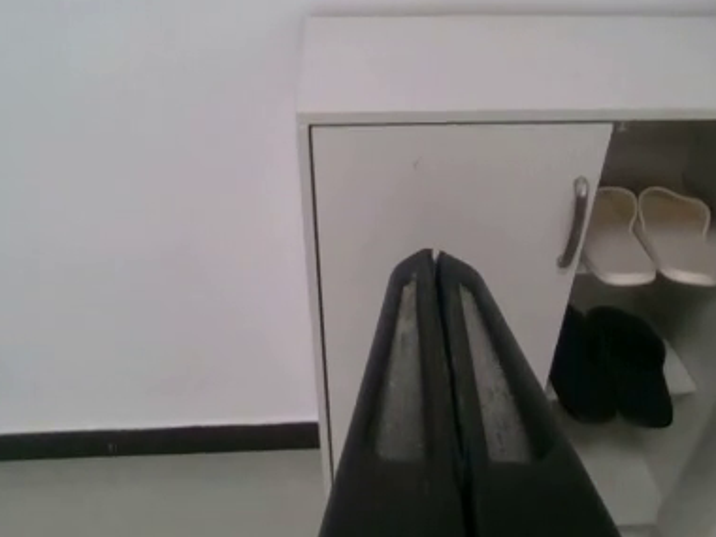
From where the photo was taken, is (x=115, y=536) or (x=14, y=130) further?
(x=115, y=536)

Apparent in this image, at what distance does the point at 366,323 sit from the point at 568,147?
0.849 ft

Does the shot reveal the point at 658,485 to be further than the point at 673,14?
Yes

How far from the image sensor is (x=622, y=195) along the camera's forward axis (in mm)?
765

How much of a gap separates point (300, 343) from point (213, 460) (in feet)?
1.102

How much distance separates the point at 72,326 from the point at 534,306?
760mm

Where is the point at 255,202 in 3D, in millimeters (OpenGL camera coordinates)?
(-147, 94, -910)

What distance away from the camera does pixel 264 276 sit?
0.987 m

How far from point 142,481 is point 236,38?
83.4 centimetres

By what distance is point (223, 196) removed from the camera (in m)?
0.905

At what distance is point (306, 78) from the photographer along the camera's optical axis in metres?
0.558

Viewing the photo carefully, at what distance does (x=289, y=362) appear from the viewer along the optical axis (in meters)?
1.103

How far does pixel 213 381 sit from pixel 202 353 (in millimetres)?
71

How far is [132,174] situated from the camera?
88.0cm

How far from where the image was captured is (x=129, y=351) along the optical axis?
42.10 inches

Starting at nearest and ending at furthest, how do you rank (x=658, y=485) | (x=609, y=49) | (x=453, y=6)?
(x=609, y=49)
(x=453, y=6)
(x=658, y=485)

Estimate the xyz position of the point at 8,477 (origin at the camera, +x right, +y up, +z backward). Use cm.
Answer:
(-66.7, -40.0, -119.1)

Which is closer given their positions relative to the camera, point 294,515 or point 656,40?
point 656,40

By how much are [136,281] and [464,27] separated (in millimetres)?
617

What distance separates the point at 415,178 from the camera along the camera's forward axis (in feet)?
1.802

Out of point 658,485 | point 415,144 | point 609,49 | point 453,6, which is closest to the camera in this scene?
point 415,144

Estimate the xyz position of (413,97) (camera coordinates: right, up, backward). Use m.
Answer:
(0.047, 0.144, -0.528)

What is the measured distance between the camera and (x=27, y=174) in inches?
34.43
